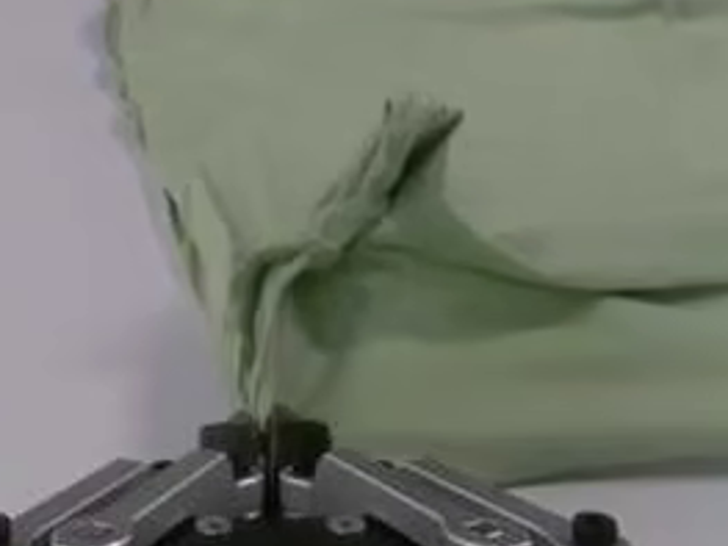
[request] Depth reading at pixel (203, 73)? Measure in cm.
[reply] 37.9 centimeters
[request] Looking at this photo, what's the depth of pixel (62, 167)? Measure in cm.
[reply] 31.7 centimeters
[request] From pixel (698, 372), how far is pixel (203, 73)? Measure in cm.
[reply] 21.9 centimeters
